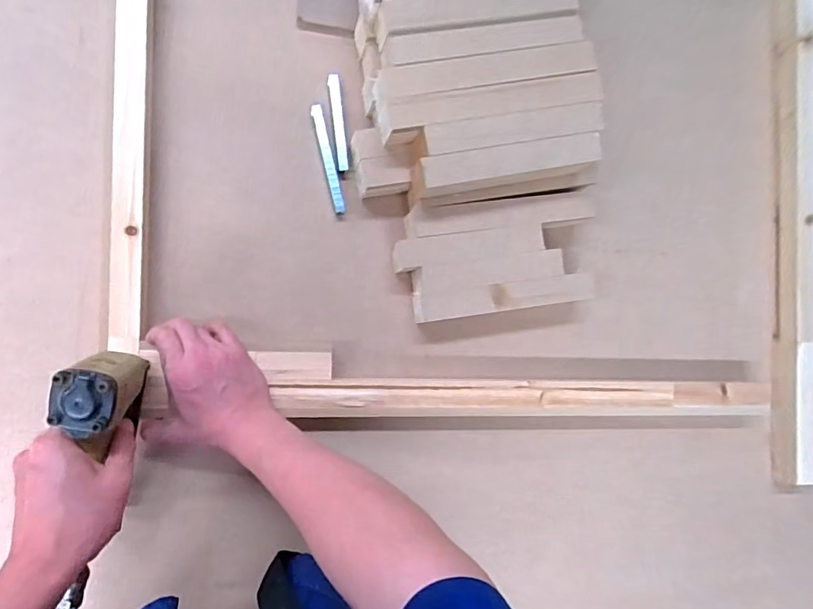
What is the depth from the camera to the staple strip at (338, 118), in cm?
55.4
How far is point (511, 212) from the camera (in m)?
0.54
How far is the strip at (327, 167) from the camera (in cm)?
55.1
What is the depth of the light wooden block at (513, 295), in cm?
55.8
